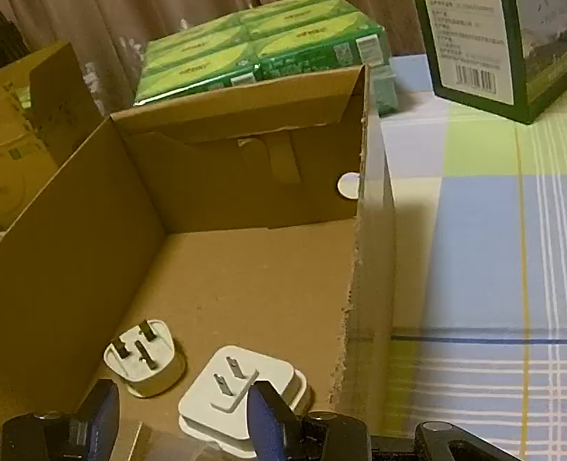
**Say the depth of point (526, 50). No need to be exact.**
roughly 44 centimeters

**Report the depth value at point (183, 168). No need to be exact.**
roughly 43 centimeters

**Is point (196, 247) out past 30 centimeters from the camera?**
yes

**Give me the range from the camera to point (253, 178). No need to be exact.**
roughly 42 centimeters

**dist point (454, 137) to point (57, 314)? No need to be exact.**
roughly 39 centimeters

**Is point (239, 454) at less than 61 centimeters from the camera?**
yes

